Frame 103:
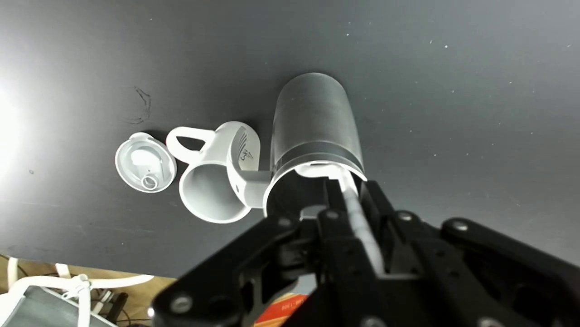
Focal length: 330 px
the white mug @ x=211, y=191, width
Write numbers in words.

ten centimetres

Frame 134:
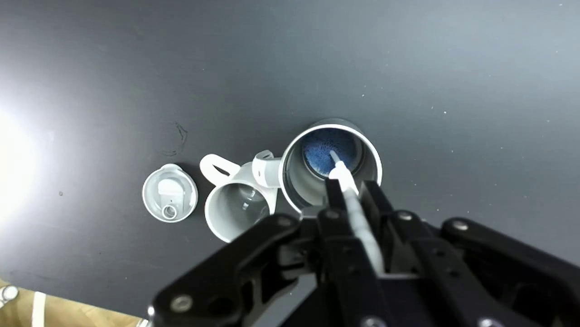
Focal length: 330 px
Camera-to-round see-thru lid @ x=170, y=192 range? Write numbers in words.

fifty-three centimetres

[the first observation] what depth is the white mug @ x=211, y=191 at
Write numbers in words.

forty-two centimetres

